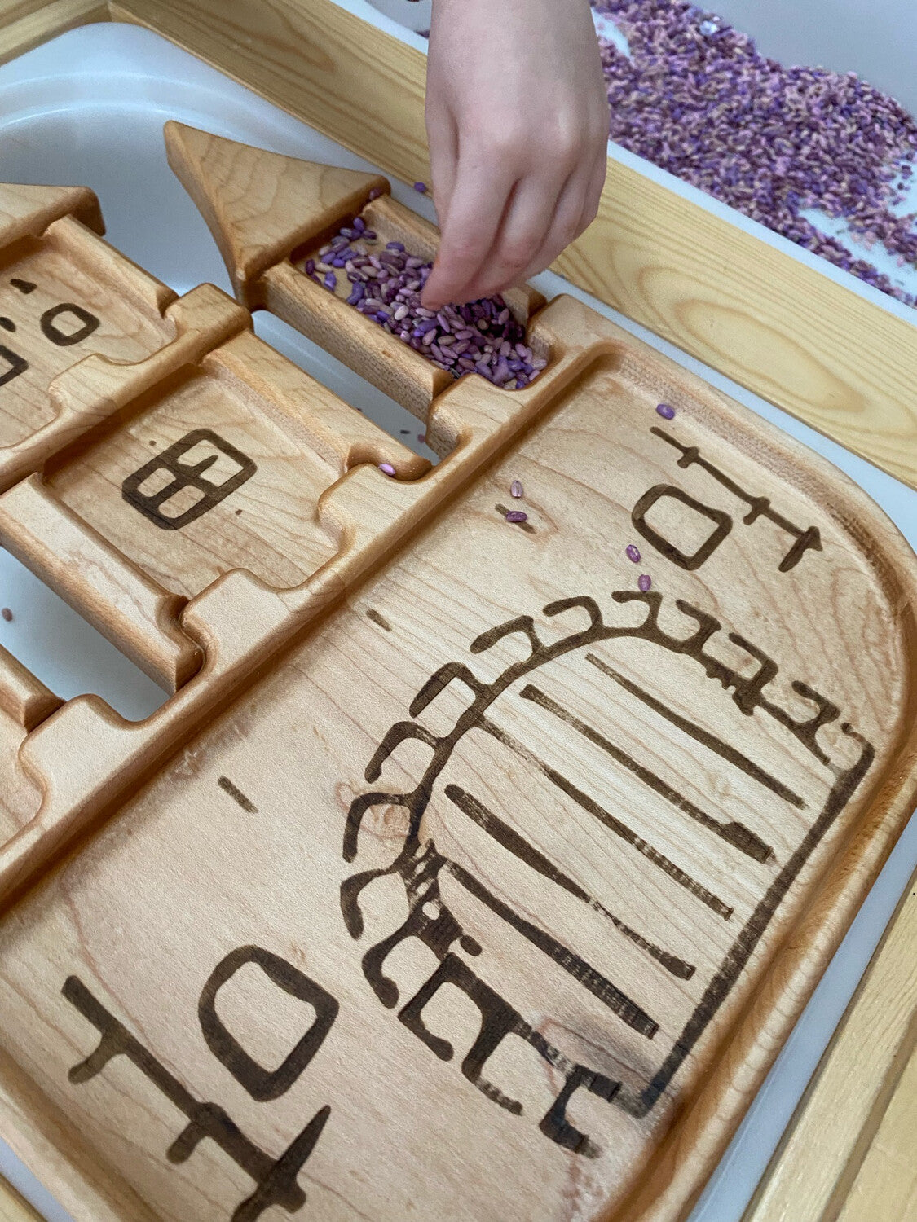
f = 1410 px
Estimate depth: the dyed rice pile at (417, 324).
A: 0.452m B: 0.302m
A
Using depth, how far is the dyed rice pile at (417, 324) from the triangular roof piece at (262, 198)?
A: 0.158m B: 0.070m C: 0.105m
B
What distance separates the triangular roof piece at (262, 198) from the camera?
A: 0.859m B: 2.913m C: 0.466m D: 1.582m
C
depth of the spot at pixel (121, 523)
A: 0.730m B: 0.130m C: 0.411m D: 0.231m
C
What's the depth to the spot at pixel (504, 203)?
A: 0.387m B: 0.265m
A
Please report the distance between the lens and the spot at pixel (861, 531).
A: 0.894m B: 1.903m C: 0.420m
C
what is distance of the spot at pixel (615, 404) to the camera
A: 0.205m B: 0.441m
B
